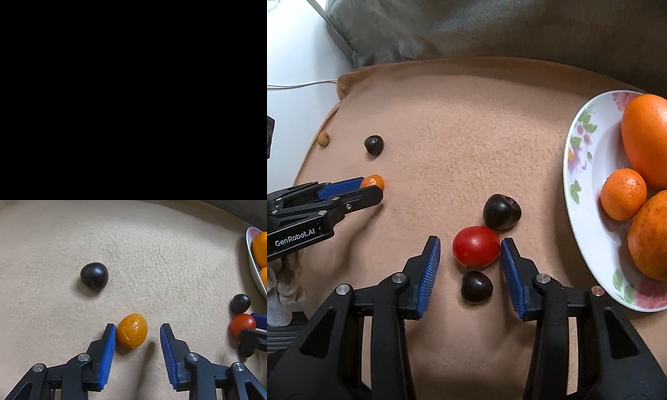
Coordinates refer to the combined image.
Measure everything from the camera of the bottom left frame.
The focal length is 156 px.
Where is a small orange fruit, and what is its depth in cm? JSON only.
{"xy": [132, 330], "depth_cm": 11.4}
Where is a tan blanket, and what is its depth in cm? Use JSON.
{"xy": [65, 234], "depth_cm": 14.4}
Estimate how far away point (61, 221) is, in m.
0.147
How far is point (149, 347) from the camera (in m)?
0.128
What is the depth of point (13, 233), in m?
0.126
